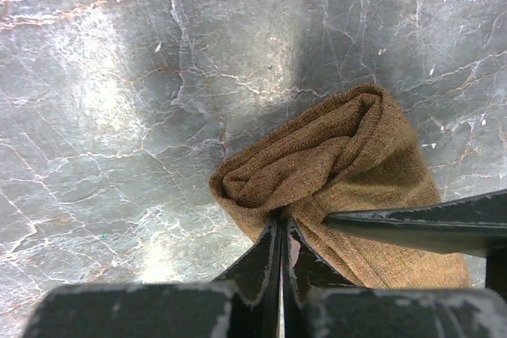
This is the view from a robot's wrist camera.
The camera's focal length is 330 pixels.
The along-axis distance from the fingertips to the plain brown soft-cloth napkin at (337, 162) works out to 0.014 m.
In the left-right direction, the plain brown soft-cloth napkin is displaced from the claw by 0.024 m to the right.
